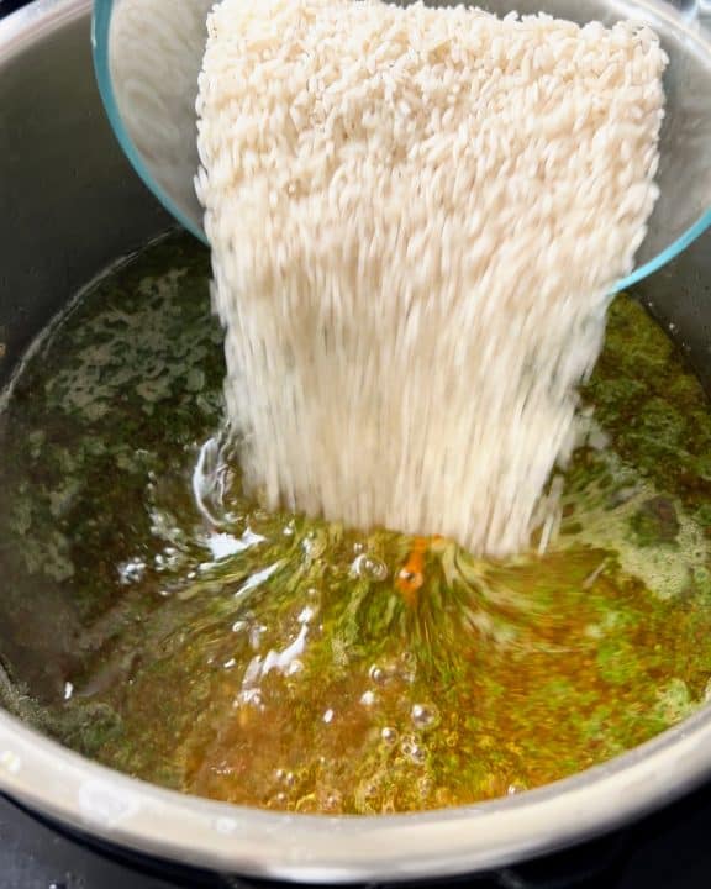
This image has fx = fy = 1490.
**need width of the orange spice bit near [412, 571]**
Looks like 0.007 m.

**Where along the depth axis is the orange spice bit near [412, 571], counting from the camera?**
Roughly 0.433 m from the viewpoint.

